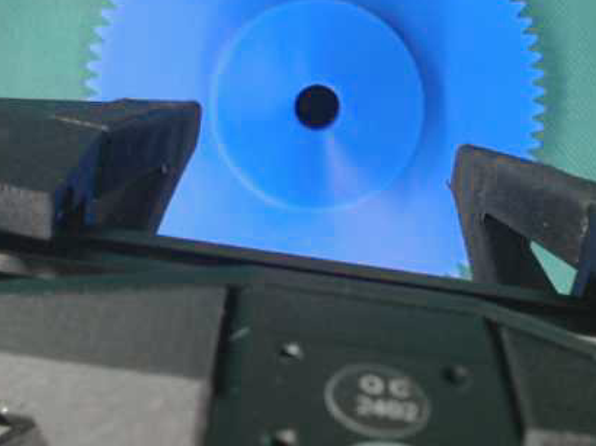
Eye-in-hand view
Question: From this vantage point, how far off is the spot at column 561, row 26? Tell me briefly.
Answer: It's about 9.9 inches away.

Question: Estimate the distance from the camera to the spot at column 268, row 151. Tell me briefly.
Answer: Close to 9.4 inches.

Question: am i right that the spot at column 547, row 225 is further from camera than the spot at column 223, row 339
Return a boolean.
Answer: true

